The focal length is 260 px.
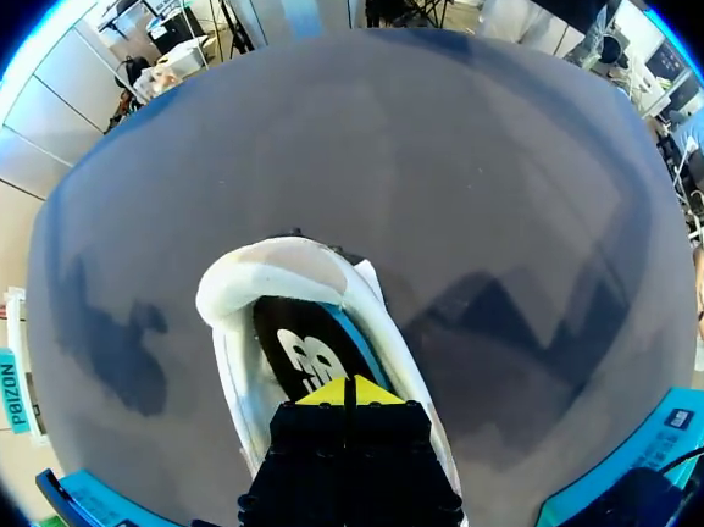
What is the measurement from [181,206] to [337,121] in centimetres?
17.6

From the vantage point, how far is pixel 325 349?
107mm

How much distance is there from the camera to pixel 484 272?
0.607ft

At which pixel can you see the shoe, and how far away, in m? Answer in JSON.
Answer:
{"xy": [250, 278], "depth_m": 0.074}

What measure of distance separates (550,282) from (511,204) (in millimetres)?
78

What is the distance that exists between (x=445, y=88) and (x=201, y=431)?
429mm

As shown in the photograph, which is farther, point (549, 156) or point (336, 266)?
point (549, 156)

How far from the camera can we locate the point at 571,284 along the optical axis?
17.7 centimetres

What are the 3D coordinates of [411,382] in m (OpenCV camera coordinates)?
(0.025, 0.049, 0.096)

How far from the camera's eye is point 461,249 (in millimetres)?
190

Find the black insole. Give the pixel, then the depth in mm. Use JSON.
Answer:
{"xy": [299, 351], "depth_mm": 114}

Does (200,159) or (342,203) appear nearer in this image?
(342,203)

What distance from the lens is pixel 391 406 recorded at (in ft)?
0.260

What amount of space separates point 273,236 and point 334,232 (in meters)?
0.050

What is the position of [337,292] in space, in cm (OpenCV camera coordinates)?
(-0.5, 1.0, 8.9)

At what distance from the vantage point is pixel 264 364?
0.125m

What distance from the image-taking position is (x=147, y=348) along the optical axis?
7.44 inches

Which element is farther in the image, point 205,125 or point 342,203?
point 205,125

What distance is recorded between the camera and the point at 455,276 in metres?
0.186
